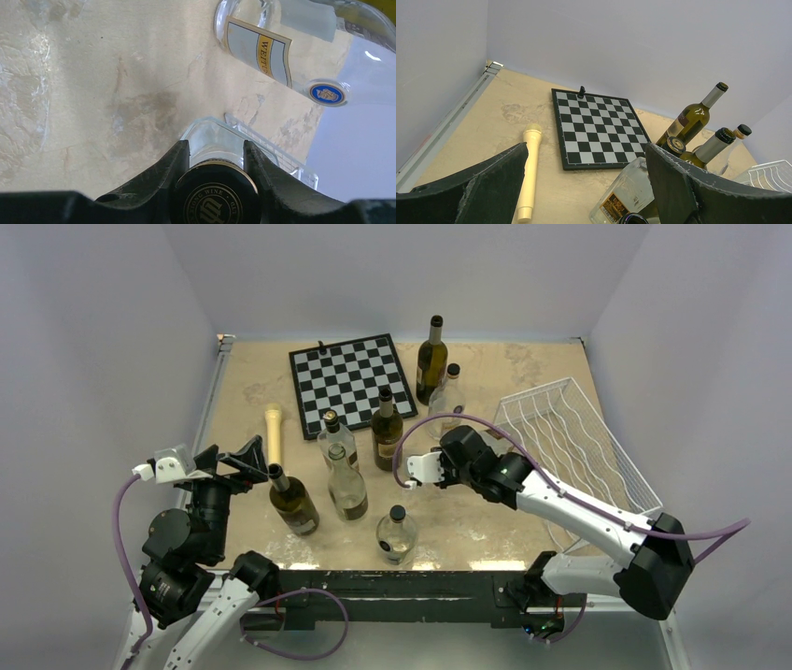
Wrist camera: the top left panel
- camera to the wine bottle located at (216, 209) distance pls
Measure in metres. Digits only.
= 0.090
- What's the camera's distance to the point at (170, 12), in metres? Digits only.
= 0.252
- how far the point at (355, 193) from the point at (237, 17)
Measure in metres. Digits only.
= 0.581
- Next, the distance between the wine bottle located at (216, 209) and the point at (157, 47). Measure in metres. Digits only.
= 0.200
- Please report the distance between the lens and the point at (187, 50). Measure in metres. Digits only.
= 0.285
